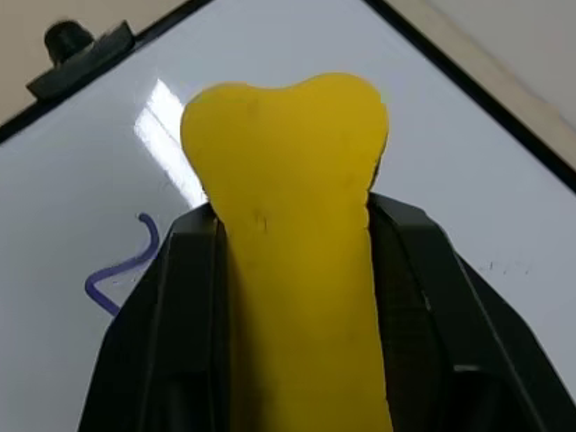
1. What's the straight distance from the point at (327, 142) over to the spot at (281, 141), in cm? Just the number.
0.8
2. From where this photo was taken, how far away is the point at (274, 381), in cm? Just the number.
8.6
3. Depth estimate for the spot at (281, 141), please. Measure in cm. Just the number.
9.3
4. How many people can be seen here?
There are no people in view.
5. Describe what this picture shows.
A yellow object with a notched, rounded end sits between black gripper jaws above a black-framed whiteboard with a purple squiggle on it.
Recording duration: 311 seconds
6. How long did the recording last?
311 seconds
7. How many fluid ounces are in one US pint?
There are 16 US fluid ounces in one US pint.
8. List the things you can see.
yellow object, black gripper jaws, whiteboard, purple squiggle, black fitting on the frame
